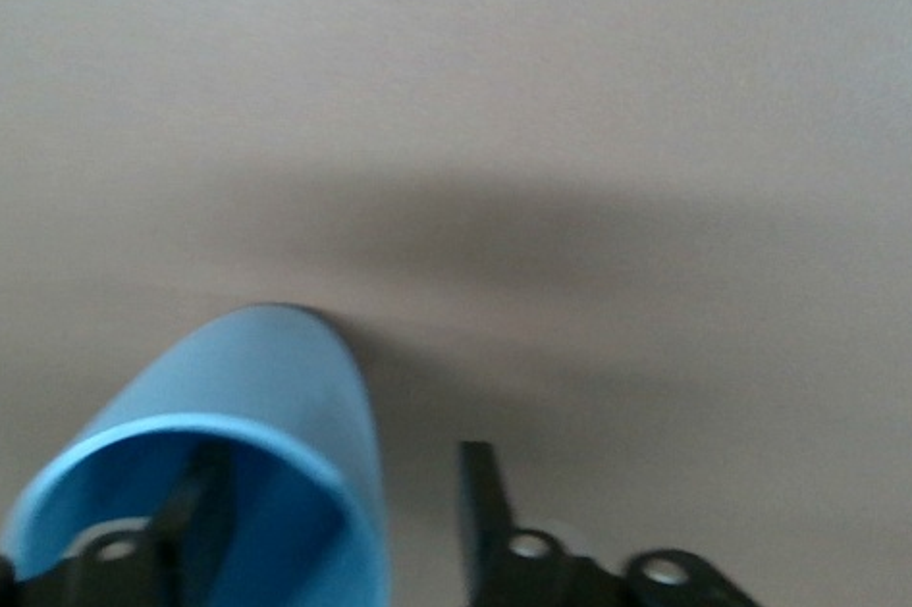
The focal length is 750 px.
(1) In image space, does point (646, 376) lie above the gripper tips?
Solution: Yes.
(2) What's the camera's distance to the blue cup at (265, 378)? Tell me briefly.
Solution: That's 17.5cm.
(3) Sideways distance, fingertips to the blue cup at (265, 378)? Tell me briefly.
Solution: 1.9cm left, more or less.
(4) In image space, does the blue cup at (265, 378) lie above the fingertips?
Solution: Yes.
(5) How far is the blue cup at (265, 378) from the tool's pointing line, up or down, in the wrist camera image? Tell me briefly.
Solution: Go 1.9cm up.
